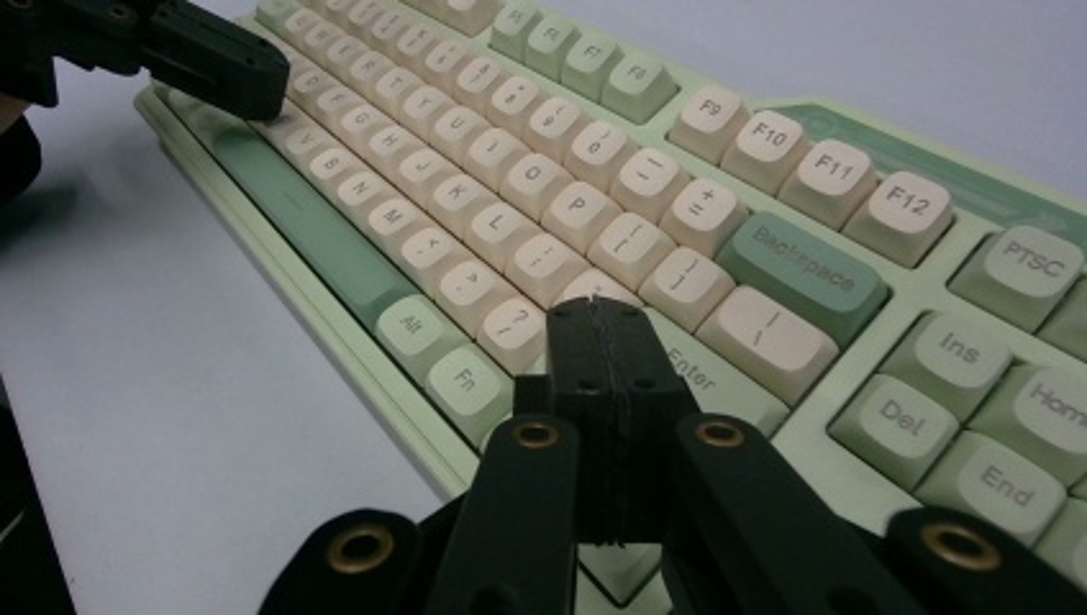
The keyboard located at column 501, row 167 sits 17.1 cm from the camera.
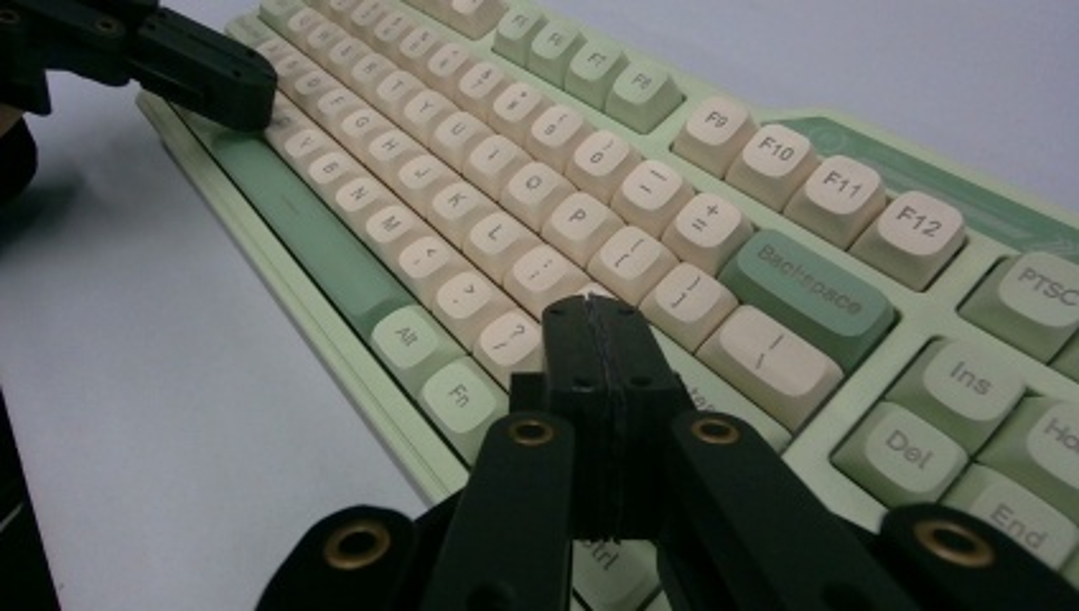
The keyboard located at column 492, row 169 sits 16.7 cm from the camera.
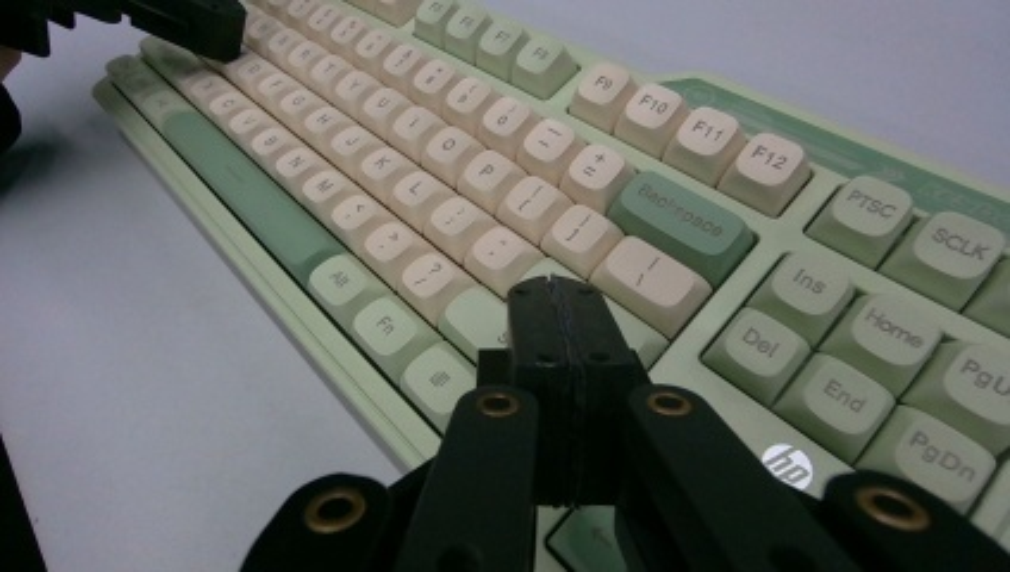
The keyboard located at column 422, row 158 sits 17.6 cm from the camera.
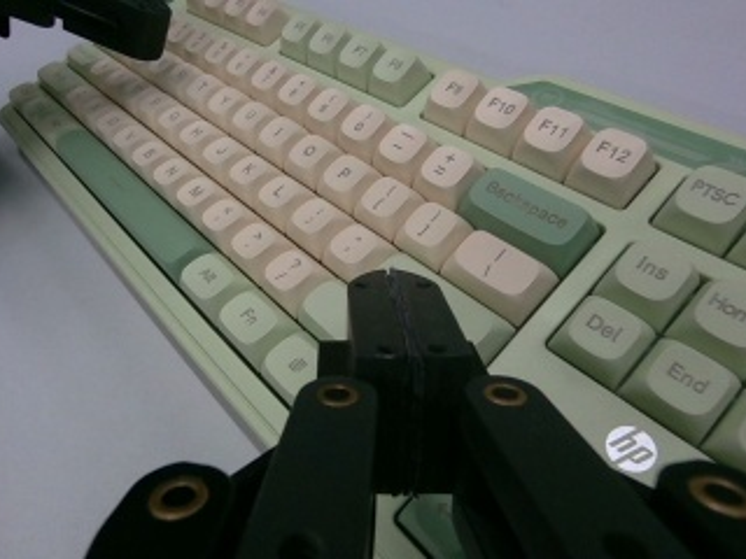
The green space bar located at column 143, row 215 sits 18.7 cm from the camera.
